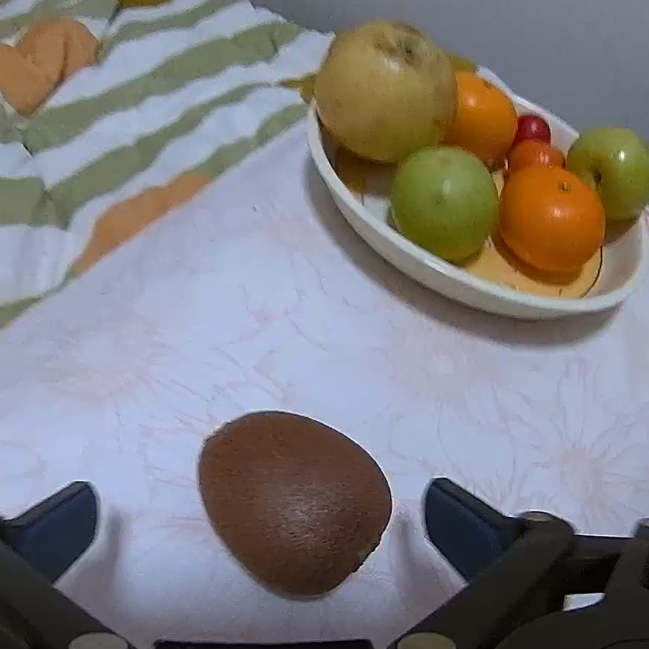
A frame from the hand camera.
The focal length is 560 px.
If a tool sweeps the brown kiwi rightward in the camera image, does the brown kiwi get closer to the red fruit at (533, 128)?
yes

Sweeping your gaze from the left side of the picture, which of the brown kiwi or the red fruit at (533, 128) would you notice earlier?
the brown kiwi

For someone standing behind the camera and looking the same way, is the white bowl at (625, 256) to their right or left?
right

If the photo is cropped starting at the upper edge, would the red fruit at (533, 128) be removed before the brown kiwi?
yes

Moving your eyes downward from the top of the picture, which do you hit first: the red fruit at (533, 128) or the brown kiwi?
the red fruit

